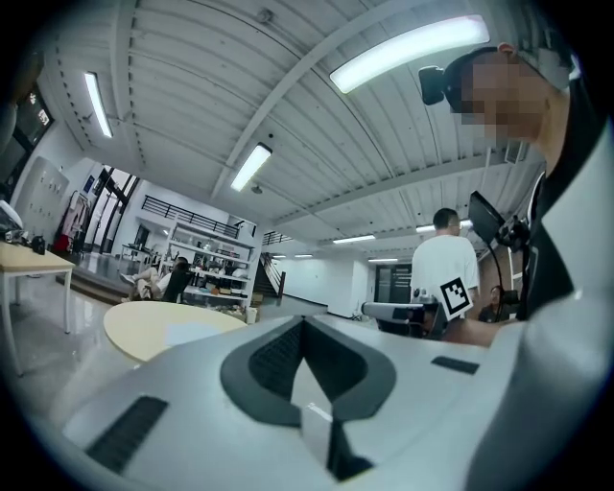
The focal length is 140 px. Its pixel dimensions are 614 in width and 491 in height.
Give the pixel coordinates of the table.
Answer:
(144, 324)

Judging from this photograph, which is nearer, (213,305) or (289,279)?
(213,305)

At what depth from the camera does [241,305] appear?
3212 mm

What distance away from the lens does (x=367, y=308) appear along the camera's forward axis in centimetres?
21.9

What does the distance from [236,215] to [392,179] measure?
3557 mm

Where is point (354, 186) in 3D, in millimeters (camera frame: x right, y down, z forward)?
(855, -1012, 2301)

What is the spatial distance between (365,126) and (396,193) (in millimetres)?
1406

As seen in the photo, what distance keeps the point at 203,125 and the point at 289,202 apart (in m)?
2.173

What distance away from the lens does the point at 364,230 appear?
12.910 ft

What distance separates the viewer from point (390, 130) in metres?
1.222

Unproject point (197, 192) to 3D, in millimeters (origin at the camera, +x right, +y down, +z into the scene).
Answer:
(-2546, -1267, 2863)

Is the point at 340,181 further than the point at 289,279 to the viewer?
No

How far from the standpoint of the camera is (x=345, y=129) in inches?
53.32

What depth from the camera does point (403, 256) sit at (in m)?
4.643

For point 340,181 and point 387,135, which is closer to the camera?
point 387,135

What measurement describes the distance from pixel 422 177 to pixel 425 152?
0.353 meters

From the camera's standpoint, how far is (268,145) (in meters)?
1.712

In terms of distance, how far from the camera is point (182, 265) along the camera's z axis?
71.21 inches
